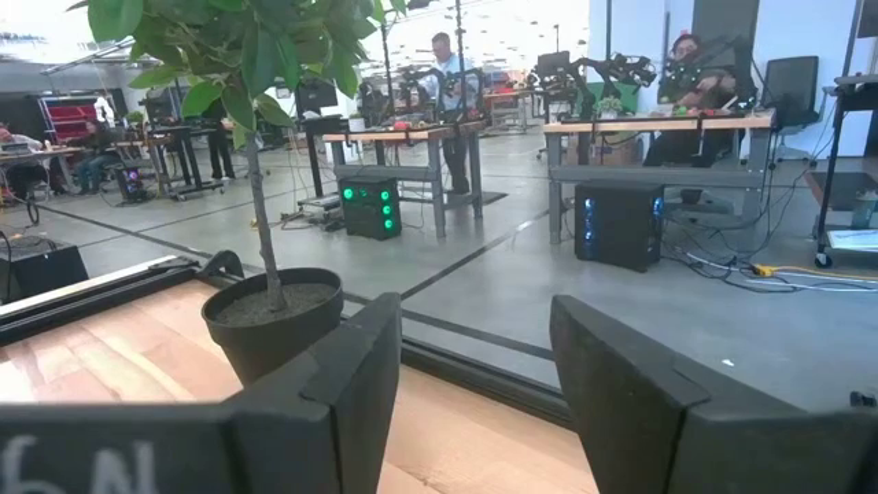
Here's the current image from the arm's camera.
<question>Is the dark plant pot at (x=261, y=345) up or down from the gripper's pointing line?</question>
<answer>Down</answer>
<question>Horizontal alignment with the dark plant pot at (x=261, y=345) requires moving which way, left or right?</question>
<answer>Left</answer>
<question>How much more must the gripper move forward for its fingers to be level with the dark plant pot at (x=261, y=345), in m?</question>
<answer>0.190 meters</answer>
